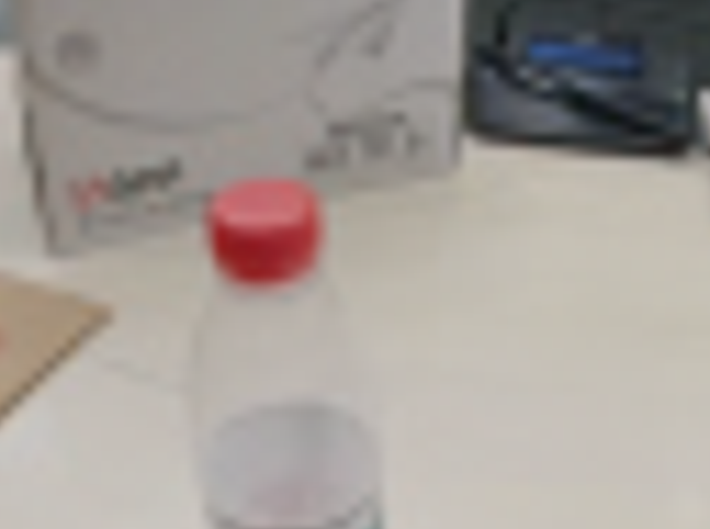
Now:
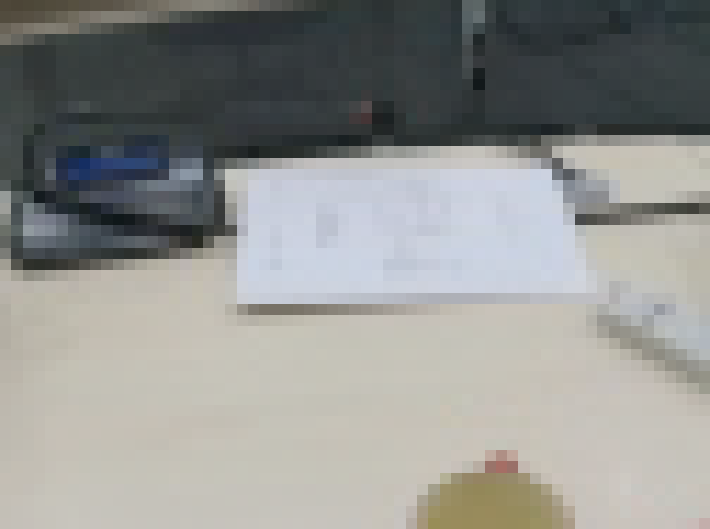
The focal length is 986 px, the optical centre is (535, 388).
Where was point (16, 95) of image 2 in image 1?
hidden
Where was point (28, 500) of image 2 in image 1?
[506, 362]
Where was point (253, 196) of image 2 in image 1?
out of view
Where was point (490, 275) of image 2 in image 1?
out of view
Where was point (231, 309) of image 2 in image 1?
out of view
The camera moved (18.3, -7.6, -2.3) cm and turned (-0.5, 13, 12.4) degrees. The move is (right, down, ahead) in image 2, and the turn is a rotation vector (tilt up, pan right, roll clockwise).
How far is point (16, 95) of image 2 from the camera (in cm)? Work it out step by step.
Same point in image 1: hidden, so can't triangulate
Depth by eye ≈ 205.1 cm
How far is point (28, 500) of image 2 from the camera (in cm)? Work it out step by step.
Same point in image 1: (506, 362)
Lens distortion: too large to triangulate
Depth by eye ≈ 58.1 cm
